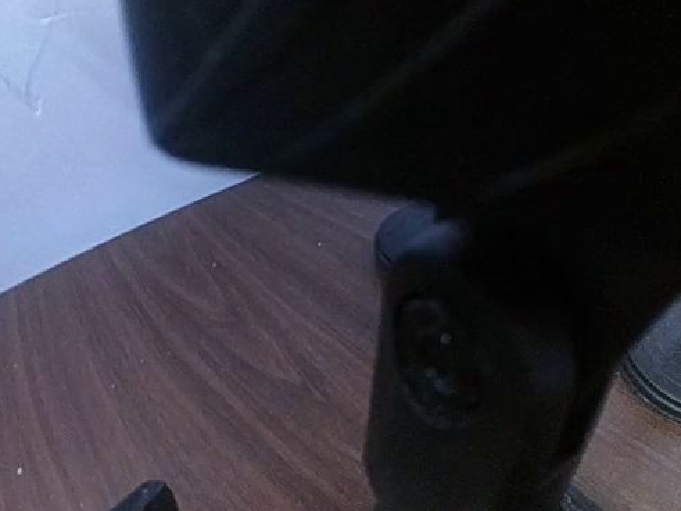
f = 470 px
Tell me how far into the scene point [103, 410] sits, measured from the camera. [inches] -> Maybe 9.8 in.
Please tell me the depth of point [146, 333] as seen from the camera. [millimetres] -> Point [146, 333] sits about 303 mm away.
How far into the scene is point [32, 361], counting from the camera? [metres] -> The depth is 0.280 m.
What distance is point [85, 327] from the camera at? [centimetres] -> The camera is 31.0 cm from point [85, 327].
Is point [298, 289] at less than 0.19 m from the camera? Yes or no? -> no
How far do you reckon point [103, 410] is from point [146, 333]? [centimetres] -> About 6.7 cm, straight-line.
